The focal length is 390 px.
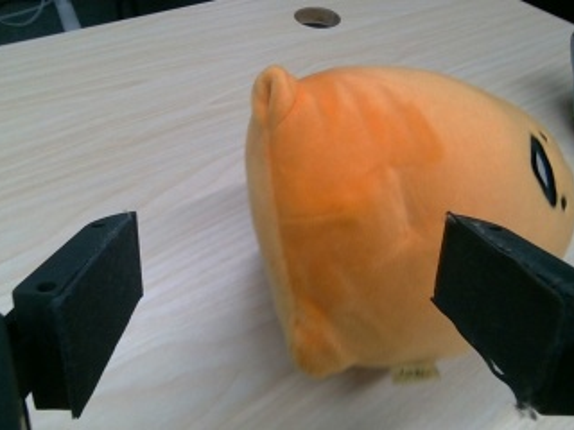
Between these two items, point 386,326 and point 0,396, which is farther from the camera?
point 386,326

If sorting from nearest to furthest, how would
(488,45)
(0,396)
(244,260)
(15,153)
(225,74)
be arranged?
1. (0,396)
2. (244,260)
3. (15,153)
4. (225,74)
5. (488,45)

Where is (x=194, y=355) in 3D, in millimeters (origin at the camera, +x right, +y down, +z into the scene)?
(-45, 69, 187)

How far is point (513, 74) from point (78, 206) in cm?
39.0

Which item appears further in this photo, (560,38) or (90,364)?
(560,38)

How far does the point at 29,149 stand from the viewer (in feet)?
0.853

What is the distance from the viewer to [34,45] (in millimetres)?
343

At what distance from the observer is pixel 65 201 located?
0.773 ft

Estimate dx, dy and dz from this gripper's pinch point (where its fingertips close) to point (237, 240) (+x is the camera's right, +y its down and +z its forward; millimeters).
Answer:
(-30, 8, 117)

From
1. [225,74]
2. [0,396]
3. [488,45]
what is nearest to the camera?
[0,396]

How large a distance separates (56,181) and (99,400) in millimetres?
146

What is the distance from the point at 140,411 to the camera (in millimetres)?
169

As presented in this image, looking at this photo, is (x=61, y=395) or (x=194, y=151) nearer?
(x=61, y=395)

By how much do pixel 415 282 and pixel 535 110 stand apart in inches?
11.67

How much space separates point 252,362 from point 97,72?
0.922ft

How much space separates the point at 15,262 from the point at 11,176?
71 mm

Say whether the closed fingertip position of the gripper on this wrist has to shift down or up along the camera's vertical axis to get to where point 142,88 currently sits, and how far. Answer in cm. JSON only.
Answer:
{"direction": "up", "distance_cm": 11.3}

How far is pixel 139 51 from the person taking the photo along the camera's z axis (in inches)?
13.80

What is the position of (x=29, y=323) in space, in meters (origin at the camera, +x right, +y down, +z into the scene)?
(-0.042, 0.018, 0.060)

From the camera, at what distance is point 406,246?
0.120 m

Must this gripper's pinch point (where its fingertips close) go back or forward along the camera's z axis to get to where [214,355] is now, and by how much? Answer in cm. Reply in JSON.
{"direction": "forward", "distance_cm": 7.4}

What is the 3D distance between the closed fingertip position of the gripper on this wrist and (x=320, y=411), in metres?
0.105

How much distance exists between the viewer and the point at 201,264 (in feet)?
0.717

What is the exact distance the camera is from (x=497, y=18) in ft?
1.475

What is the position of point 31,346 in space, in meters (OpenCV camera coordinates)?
(-0.043, 0.022, 0.061)

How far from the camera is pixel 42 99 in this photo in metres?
0.295

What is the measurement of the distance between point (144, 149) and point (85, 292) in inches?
8.71
